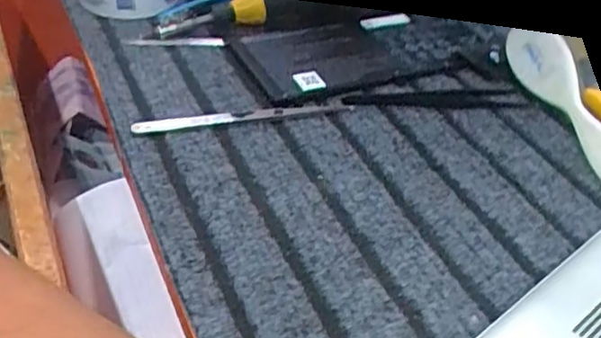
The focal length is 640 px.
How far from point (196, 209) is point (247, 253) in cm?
3.8

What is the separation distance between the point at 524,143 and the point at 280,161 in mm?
153

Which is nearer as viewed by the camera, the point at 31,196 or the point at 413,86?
the point at 31,196

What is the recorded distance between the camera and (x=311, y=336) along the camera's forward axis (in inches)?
10.67

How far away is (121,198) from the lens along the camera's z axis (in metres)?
0.429

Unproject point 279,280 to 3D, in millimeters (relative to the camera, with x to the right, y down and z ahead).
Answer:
(-10, 51, 293)

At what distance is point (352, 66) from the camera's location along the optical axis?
427 mm

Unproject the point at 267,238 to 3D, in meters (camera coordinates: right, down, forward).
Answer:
(-0.016, 0.034, 0.312)

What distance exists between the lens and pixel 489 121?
0.407m

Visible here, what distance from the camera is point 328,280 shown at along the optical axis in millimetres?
296

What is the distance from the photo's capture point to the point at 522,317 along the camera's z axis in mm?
269

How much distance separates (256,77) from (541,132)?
0.598 feet

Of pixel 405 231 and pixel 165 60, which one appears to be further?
pixel 165 60

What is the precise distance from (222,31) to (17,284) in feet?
0.920

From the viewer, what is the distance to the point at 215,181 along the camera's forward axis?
13.31 inches

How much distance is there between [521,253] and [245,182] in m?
0.147

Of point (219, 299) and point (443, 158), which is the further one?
point (443, 158)

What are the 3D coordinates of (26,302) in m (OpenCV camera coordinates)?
(-0.085, 0.041, 0.198)

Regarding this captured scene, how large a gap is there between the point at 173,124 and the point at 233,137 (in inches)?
1.46

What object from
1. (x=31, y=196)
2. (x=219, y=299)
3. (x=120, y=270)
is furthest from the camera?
(x=120, y=270)

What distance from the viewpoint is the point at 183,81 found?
41.2 cm

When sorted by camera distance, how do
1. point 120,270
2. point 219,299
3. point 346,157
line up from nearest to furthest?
point 219,299
point 346,157
point 120,270

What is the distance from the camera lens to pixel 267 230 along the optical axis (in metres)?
0.317
